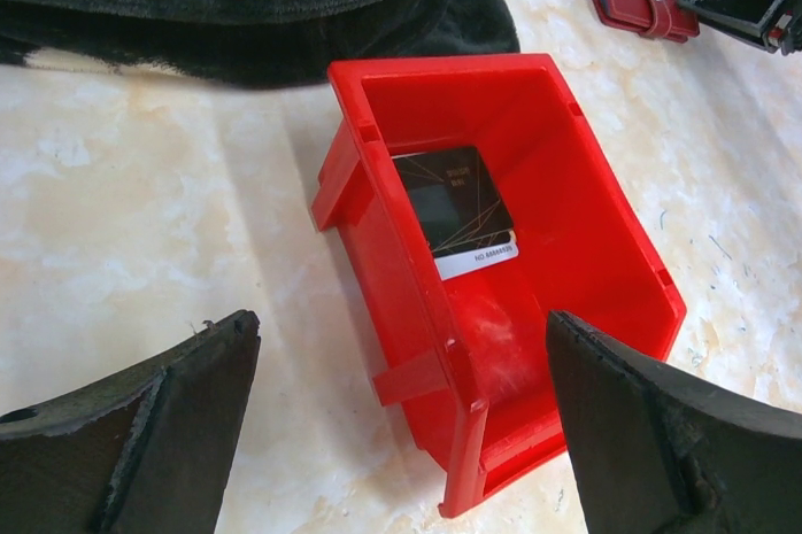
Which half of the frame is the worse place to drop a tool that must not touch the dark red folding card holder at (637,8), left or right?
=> right
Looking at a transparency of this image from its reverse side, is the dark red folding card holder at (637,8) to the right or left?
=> left
